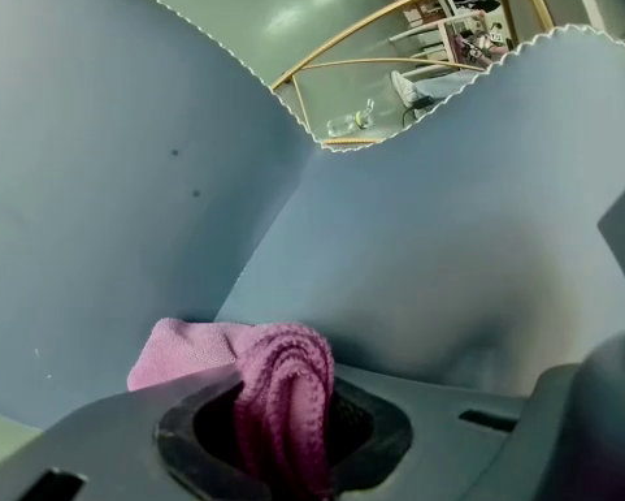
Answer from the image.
pixel (324,93) camera range: 31.6 in.
more distant: pixel (374,96) or pixel (402,113): Pixel (402,113).
pixel (328,93) camera range: 32.1 in.
pixel (324,93) → pixel (402,113) length: 28.6 in.
pixel (328,93) to pixel (374,96) dist: 15.8 in.
